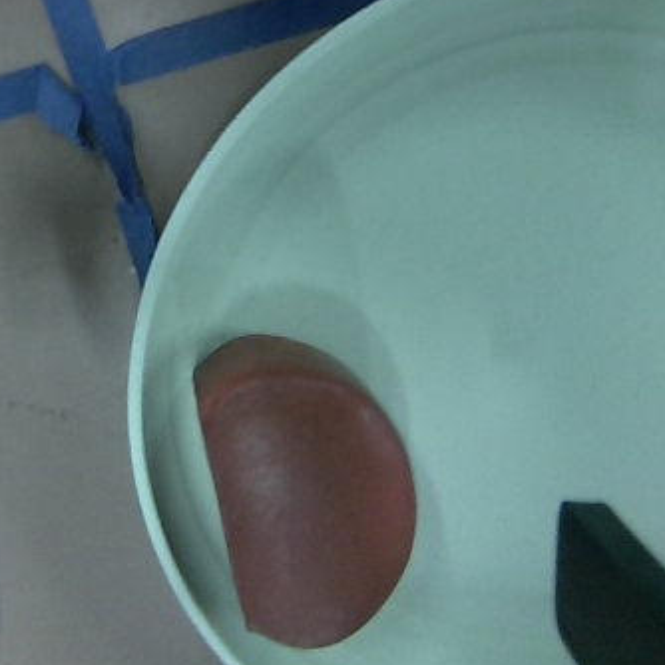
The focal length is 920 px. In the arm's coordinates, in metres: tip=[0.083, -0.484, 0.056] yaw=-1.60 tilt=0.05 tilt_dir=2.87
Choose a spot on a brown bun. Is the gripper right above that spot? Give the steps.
Brown bun: at (309, 486)
Going straight down, the gripper lands at: (262, 478)
Error right in the picture ≈ 0.009 m
Error up in the picture ≈ -0.003 m
Picture right, in the arm's axes = (cos(yaw), sin(yaw)) = (cos(-1.60), sin(-1.60)) = (-0.029, -1.000)
Picture up, in the arm's axes = (-sin(yaw), cos(yaw)) = (1.000, -0.029)
Move = error right · picture right + error up · picture up = 0.009 · (-0.029, -1.000) + (-0.003) · (1.000, -0.029) = (-0.003, -0.009) m
Target = tip + move = (0.083, -0.484) + (-0.003, -0.009) = (0.080, -0.493) m
Distance to move = √((-0.003)² + (-0.009)²) = 0.009 m
Lined up (within 0.02 m)? 0.009 < 0.02, so yes
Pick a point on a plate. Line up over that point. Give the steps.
Plate: at (590, 176)
Going straight down, the gripper lands at: (262, 478)
Error right in the picture ≈ 0.076 m
Error up in the picture ≈ 0.052 m
Picture right, in the arm's axes = (cos(yaw), sin(yaw)) = (cos(-1.60), sin(-1.60)) = (-0.029, -1.000)
Picture up, in the arm's axes = (-sin(yaw), cos(yaw)) = (1.000, -0.029)
Move = error right · picture right + error up · picture up = 0.076 · (-0.029, -1.000) + 0.052 · (1.000, -0.029) = (0.050, -0.078) m
Target = tip + move = (0.083, -0.484) + (0.050, -0.078) = (0.133, -0.562) m
Distance to move = √(0.050² + (-0.078)²) = 0.093 m
Lined up to begin with (within 0.02 m)? 0.093 ≥ 0.02, so no
